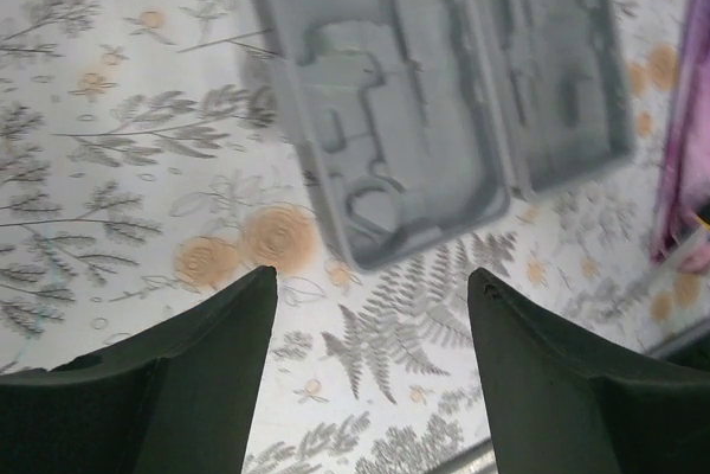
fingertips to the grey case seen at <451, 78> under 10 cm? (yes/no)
no
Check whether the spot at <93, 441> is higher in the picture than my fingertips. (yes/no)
no
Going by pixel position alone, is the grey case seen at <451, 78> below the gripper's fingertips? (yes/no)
no
